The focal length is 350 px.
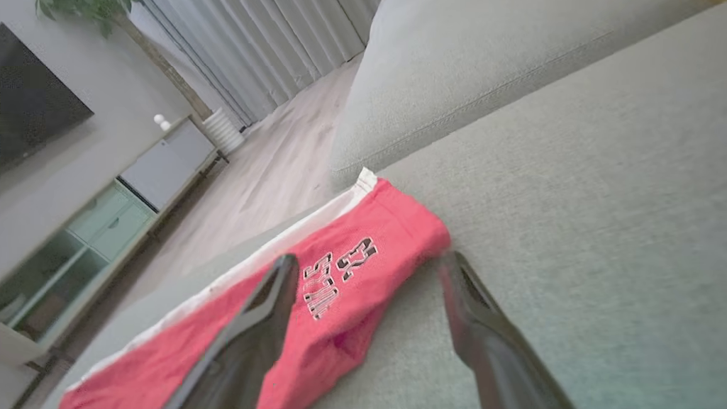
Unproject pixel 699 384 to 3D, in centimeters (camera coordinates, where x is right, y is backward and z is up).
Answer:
(10.7, -10.1, -5.7)

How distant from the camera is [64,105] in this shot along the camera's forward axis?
2.275 meters

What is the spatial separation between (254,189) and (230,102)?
221.5 cm

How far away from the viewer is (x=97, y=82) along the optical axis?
265.5 centimetres

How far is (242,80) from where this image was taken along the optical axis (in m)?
3.704

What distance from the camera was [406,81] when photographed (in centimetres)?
58.8

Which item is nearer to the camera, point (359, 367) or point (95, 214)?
point (359, 367)

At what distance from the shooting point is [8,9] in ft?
7.509

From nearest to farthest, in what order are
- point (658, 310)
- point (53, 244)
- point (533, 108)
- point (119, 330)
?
point (658, 310) < point (533, 108) < point (119, 330) < point (53, 244)

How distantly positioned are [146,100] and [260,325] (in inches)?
138.87

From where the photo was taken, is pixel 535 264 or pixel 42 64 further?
pixel 42 64

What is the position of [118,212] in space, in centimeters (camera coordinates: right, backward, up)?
(-144.5, -204.6, -4.6)

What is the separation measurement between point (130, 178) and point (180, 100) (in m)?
1.349

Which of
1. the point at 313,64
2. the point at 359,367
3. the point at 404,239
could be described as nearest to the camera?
the point at 359,367

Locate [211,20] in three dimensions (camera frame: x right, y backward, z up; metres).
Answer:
(-1.439, -3.421, 1.729)

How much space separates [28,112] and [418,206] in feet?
9.204

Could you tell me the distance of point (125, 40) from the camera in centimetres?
304.8

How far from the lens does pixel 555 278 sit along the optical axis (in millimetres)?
155

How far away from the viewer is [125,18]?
285.5 centimetres

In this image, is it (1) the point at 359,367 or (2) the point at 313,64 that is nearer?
(1) the point at 359,367

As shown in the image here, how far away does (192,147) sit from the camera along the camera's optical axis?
2731 millimetres

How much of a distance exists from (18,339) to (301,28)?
310.8 cm

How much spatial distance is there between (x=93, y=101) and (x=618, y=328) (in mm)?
3291
